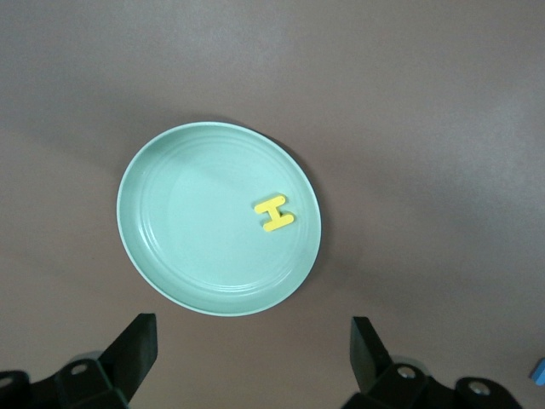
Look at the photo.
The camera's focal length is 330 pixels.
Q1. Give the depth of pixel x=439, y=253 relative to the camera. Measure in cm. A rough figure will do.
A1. 33 cm, roughly.

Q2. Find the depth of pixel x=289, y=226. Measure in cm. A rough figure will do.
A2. Maybe 33 cm.

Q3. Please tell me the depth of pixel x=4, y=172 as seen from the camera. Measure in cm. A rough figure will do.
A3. It's roughly 35 cm from the lens.

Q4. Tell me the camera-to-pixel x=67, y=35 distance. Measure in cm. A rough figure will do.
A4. Estimated at 30 cm.

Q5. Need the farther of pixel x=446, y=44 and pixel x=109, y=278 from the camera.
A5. The farther one is pixel x=109, y=278.

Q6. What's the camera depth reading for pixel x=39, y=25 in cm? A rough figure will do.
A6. 30 cm, roughly.

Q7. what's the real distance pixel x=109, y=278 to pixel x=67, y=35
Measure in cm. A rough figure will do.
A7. 25 cm or so.

